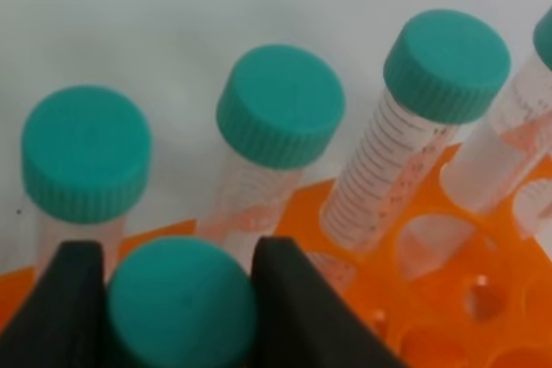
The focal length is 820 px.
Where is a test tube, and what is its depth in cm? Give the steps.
Position in the image: (179, 346)
Edges: (106, 329), (254, 329)
Size in pixels = 254 - 106 = 148 px
Actual size: about 1.9 cm
Distance = focal length * actual size / size in pixels = 820 * 1.9 / 148 = 10.5 cm
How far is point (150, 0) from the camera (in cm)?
31.7
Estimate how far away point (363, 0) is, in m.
0.33
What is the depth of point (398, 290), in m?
0.18
